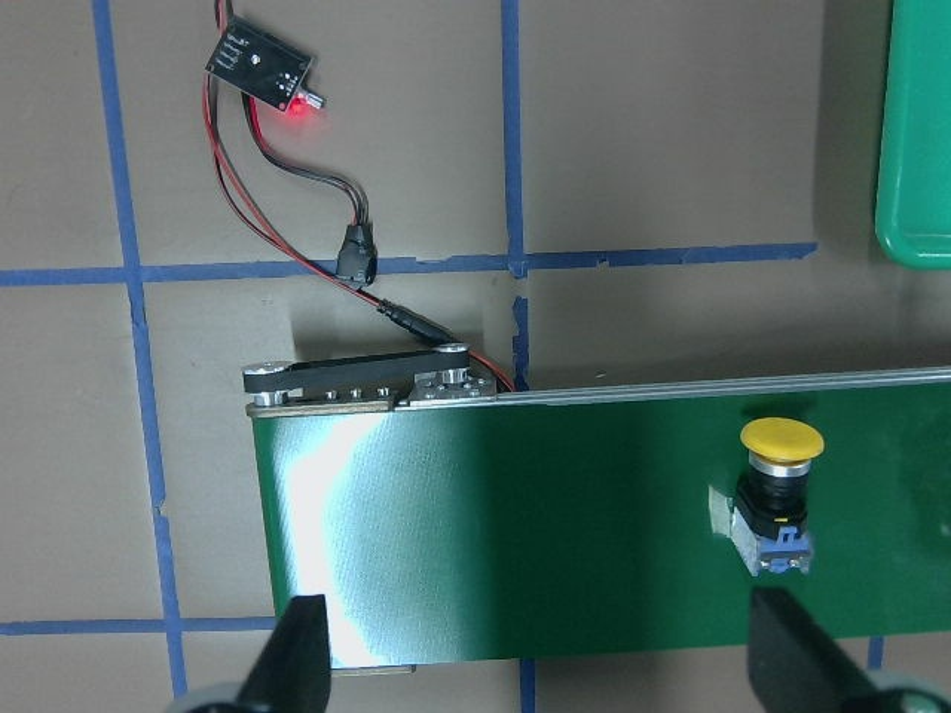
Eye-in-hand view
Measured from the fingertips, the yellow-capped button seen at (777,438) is 10 in away.
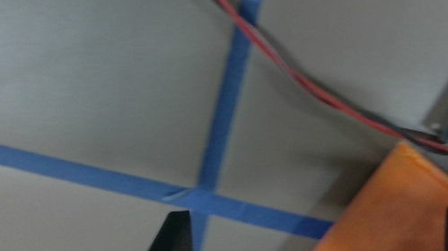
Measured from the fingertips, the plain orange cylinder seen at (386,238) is 1 in away.
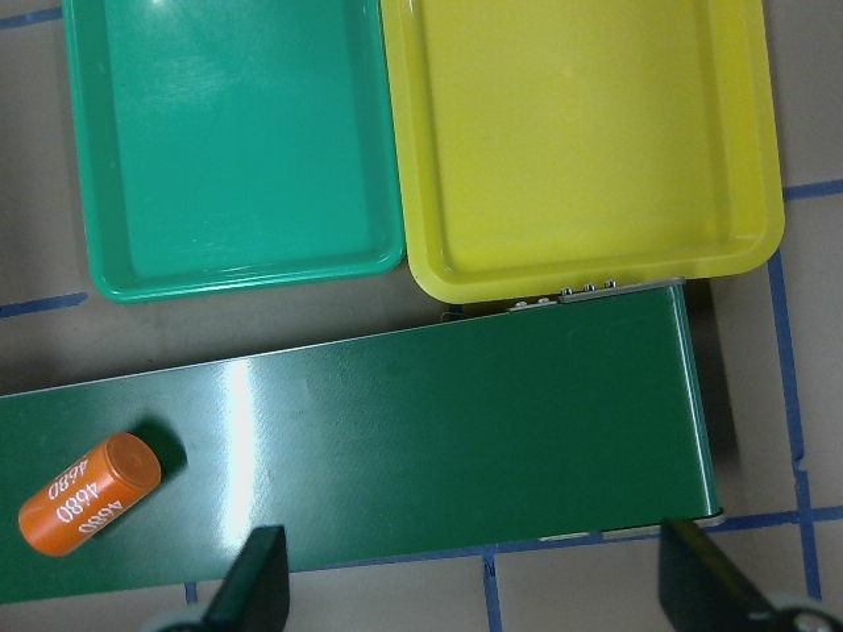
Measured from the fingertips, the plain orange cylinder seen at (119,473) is 13 in away.
